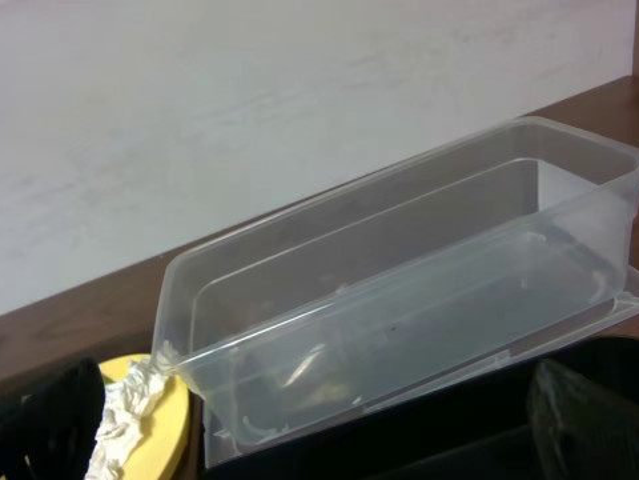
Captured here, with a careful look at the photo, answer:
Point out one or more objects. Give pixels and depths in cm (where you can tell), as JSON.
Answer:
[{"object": "clear tub", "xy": [422, 320]}, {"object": "black tray", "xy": [447, 440], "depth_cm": 25.0}]

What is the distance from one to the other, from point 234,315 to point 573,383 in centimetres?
31.6

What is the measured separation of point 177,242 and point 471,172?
1.382 ft

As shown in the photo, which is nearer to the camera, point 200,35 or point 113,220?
point 200,35

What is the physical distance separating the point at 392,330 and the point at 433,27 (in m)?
0.444

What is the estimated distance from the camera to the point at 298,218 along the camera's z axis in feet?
1.135

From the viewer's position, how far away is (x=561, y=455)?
8.1 cm

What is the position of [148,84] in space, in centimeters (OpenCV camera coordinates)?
(-21.1, -19.1, 52.5)

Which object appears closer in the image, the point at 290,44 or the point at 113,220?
the point at 290,44

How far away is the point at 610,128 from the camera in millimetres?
518

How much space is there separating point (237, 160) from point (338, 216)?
275 mm

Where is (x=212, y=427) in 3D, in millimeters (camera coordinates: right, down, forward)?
(-79, 137, 314)

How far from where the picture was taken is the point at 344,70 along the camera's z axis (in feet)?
1.829

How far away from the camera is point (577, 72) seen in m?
0.613

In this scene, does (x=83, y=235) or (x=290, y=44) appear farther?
(x=83, y=235)

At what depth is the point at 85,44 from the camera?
495 millimetres

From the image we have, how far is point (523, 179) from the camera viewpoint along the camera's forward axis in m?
0.371

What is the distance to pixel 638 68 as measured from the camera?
0.619m
